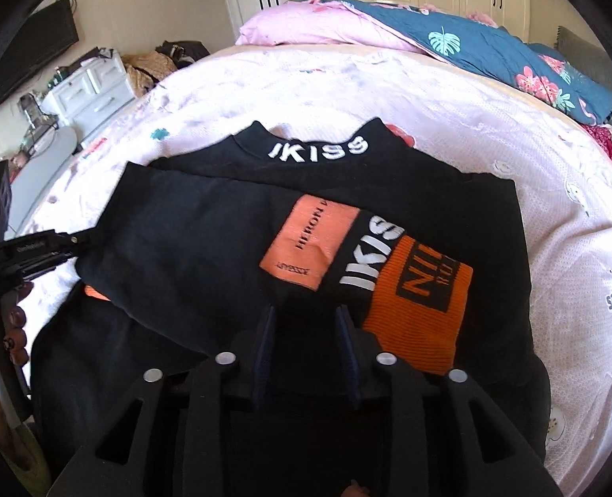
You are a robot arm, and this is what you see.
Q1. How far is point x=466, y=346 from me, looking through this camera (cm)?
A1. around 10.2 cm

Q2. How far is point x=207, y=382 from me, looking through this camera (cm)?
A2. around 6.2 cm

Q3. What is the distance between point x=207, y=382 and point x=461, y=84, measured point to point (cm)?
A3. around 54.6 cm

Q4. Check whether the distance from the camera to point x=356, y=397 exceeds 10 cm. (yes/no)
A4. no

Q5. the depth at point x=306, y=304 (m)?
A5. around 0.129 m

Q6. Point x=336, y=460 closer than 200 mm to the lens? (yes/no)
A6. yes

